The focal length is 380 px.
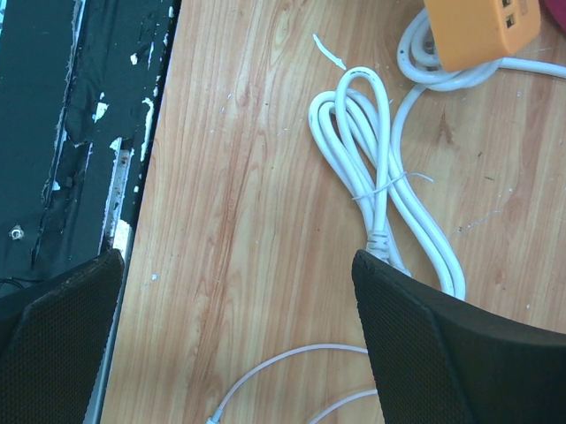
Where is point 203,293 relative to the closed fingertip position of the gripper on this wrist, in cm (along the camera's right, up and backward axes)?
(-3.8, -3.9, -11.8)

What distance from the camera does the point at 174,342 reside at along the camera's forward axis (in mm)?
264

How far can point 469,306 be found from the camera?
93mm

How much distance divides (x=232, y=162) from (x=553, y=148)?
23.1 cm

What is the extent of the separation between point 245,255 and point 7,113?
0.643 feet

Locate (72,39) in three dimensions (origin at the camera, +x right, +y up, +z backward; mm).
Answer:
(-148, 122, -255)

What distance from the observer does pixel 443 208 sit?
281 millimetres

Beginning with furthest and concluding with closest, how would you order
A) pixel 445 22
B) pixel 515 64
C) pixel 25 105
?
pixel 515 64 > pixel 25 105 > pixel 445 22

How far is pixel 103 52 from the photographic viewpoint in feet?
0.85

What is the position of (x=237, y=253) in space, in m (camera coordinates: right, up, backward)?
(-0.033, -0.030, -0.268)

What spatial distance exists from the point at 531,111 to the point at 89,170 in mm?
319

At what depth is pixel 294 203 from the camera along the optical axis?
27.2 centimetres

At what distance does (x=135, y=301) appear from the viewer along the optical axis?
0.26m

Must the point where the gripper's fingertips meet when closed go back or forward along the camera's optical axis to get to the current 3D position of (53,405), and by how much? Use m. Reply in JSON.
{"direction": "back", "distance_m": 0.054}

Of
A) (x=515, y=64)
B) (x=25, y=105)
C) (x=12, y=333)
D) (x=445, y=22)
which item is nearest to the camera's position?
(x=12, y=333)

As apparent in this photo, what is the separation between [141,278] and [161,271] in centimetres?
1.5

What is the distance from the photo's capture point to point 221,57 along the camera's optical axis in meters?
0.27

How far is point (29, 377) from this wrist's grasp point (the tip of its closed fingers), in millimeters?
79

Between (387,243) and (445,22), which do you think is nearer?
(445,22)

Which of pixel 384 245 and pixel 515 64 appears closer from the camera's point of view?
pixel 384 245

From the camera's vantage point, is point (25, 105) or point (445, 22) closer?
point (445, 22)

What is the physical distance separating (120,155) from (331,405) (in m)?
0.23

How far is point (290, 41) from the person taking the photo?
0.27 meters

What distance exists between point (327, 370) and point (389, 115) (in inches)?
7.14

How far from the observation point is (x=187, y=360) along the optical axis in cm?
26.5

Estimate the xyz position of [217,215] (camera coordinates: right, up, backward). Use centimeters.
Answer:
(-4.6, -0.2, -26.7)

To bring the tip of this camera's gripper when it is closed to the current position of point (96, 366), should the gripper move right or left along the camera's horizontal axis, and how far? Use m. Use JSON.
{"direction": "left", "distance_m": 0.044}
